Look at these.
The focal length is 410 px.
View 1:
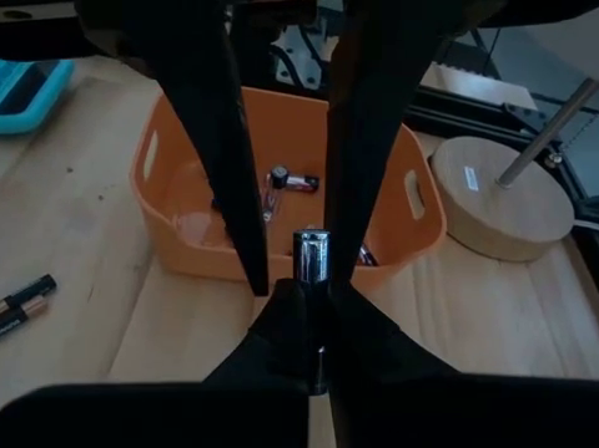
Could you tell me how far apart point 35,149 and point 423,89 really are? around 43.7 centimeters
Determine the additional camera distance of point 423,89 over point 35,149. around 19.1 centimeters
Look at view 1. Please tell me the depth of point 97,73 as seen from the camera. around 41.4 centimeters
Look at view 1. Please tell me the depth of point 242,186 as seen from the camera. around 10.0 centimeters
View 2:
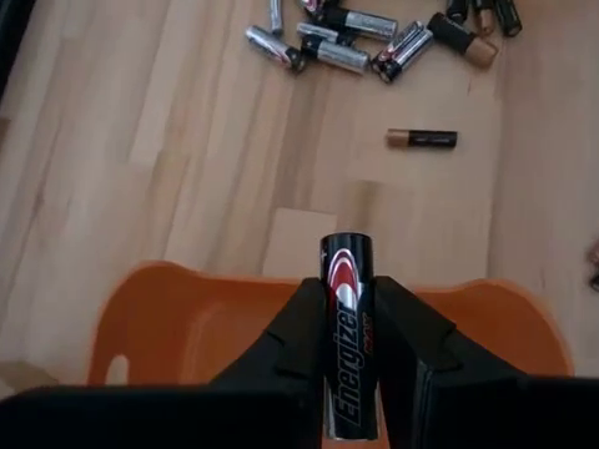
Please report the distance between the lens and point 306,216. around 26.6 centimeters
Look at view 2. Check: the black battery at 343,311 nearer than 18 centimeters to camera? yep
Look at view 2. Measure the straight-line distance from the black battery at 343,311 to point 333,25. around 25.1 centimeters
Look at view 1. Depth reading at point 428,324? around 31.9 centimeters
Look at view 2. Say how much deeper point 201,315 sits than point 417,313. around 17.6 centimeters
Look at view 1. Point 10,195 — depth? around 29.4 centimeters
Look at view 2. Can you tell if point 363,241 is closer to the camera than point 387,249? yep
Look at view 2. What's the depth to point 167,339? around 23.8 centimeters
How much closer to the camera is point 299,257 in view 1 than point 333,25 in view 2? 18.1 centimeters
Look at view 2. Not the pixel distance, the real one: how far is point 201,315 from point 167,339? around 2.7 centimeters
